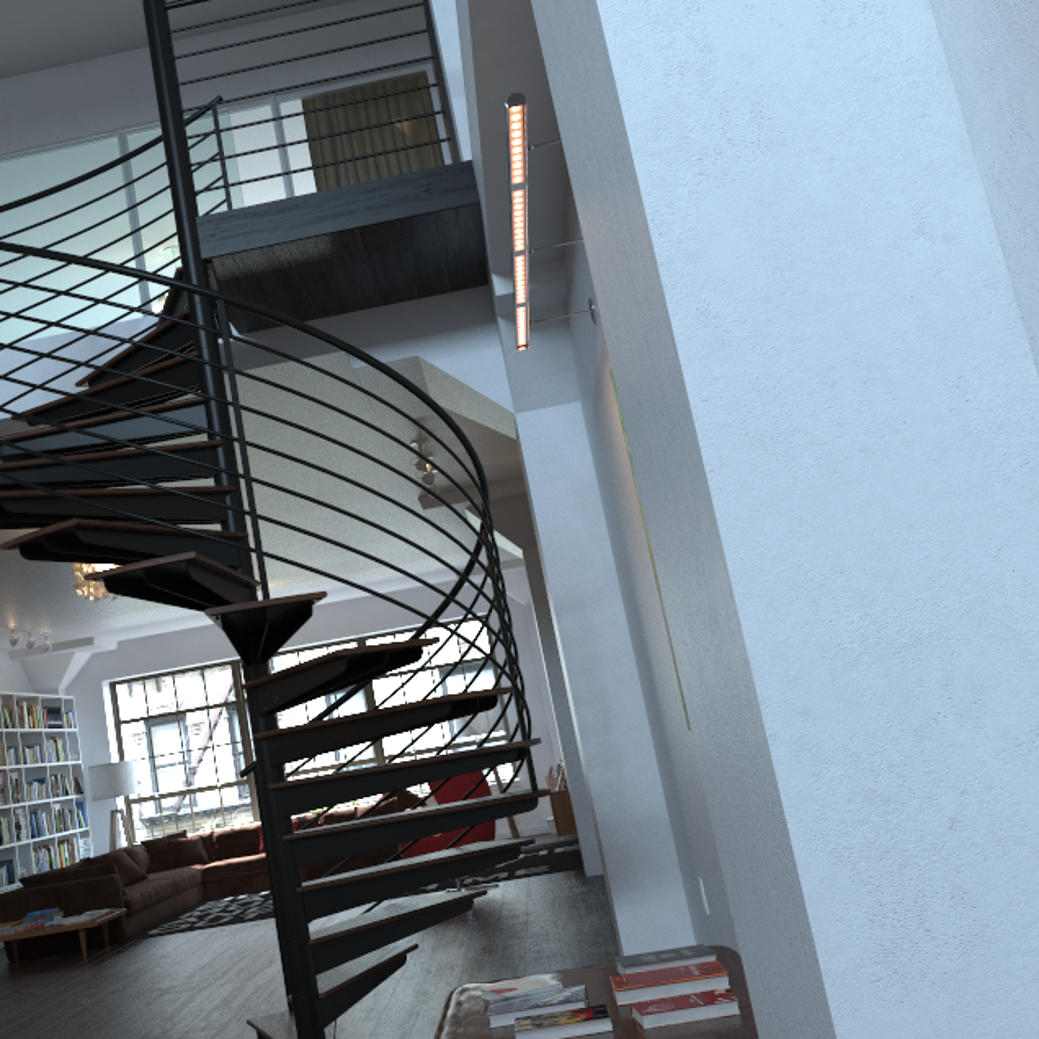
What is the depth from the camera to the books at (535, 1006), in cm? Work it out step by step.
Edges: (486, 1013), (585, 991)
Actual size parallel to the image plane ≈ 25.7 cm
Size in the image = √((585 - 486)² + (1013 - 991)²) = 101 px
Focal length ≈ 1450 px
Depth = focal length × actual size / size in the image = 1450 × 25.7 / 101 = 369.0 cm
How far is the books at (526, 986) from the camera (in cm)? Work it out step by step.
Edges: (481, 994), (558, 977)
Actual size parallel to the image plane ≈ 21.7 cm
Size in the image = √((558 - 481)² + (994 - 977)²) = 79 px
Depth = focal length × actual size / size in the image = 1450 × 21.7 / 79 = 398.3 cm
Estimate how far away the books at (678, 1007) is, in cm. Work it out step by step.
Edges: (633, 1018), (737, 1002)
Actual size parallel to the image plane ≈ 24.6 cm
Size in the image = √((737 - 633)² + (1018 - 1002)²) = 105 px
Depth = focal length × actual size / size in the image = 1450 × 24.6 / 105 = 339.7 cm
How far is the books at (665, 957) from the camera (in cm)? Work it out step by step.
Edges: (616, 966), (714, 951)
Actual size parallel to the image plane ≈ 27.4 cm
Size in the image = √((714 - 616)² + (966 - 951)²) = 99 px
Depth = focal length × actual size / size in the image = 1450 × 27.4 / 99 = 401.3 cm
